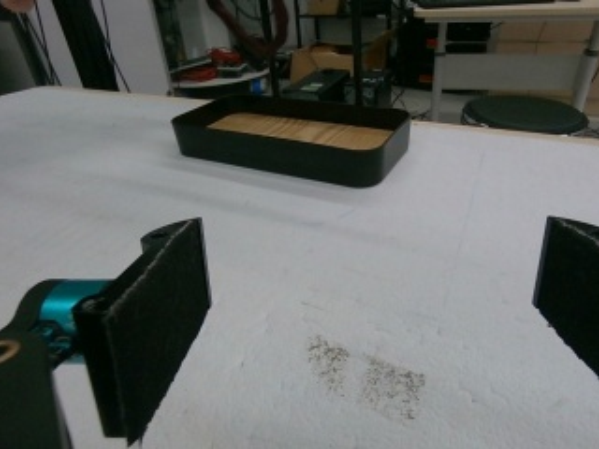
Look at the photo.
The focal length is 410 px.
[INFO] 3D distance between the spot at pixel column 103, row 219 and the spot at pixel column 474, row 234: 9.6 inches
[INFO] measured depth of the spot at pixel column 307, row 343: 7.1 inches
[INFO] the spot at pixel column 103, row 219 camera distance: 11.4 inches
[INFO] camera-to-spot at pixel column 304, row 425 distance: 5.8 inches
[INFO] front-most of the spot at pixel column 526, row 137, the spot at pixel column 577, row 347: The spot at pixel column 577, row 347
[INFO] the spot at pixel column 515, row 161 depth value: 12.2 inches
[INFO] range to the spot at pixel column 474, row 234: 9.3 inches
